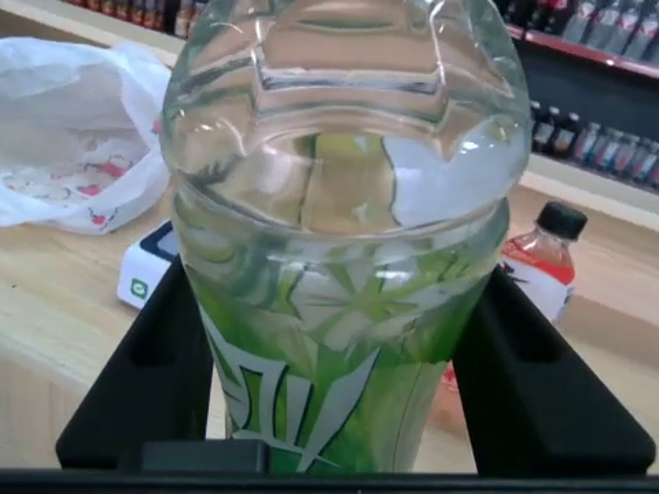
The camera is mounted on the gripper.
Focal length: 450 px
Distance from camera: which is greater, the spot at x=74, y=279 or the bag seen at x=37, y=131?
It would be the bag seen at x=37, y=131.
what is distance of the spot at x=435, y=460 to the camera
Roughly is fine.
The camera is 40 cm from the spot at x=435, y=460.
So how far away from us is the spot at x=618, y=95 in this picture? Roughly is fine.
I'd say 198 cm.
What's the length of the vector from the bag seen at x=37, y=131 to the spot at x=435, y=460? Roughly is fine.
My estimate is 74 cm.
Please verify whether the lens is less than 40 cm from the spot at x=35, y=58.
no
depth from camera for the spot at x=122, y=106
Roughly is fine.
Close to 68 cm.
